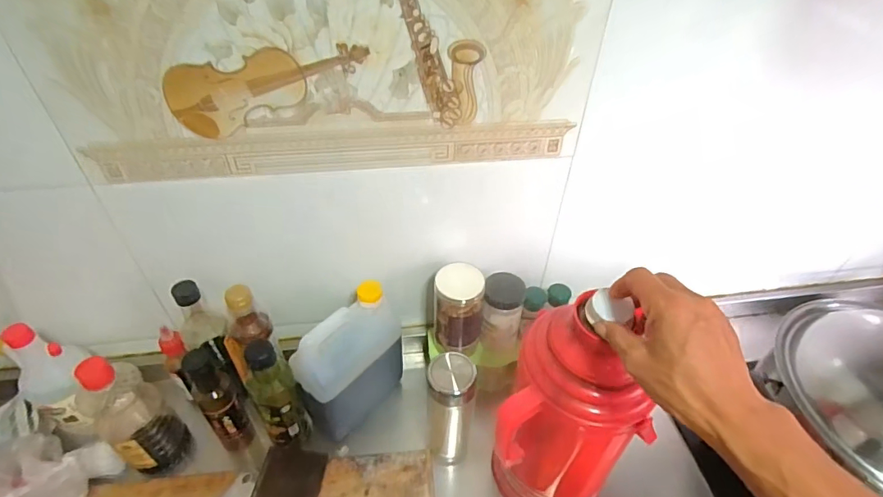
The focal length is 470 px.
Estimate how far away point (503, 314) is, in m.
0.710
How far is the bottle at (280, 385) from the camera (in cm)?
63.8
